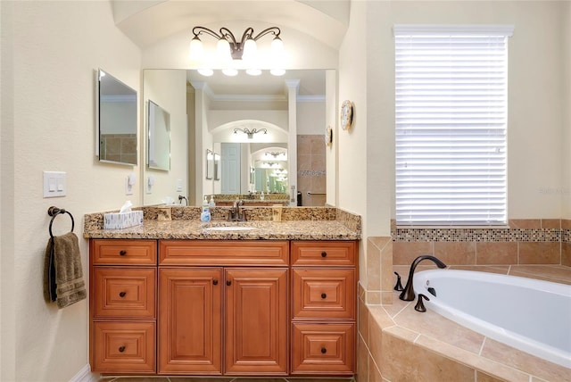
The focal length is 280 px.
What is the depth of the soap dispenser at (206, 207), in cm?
221.7
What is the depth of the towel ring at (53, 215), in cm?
140.7
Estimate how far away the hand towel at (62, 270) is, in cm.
138.0
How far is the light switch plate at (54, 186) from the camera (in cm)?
142.4
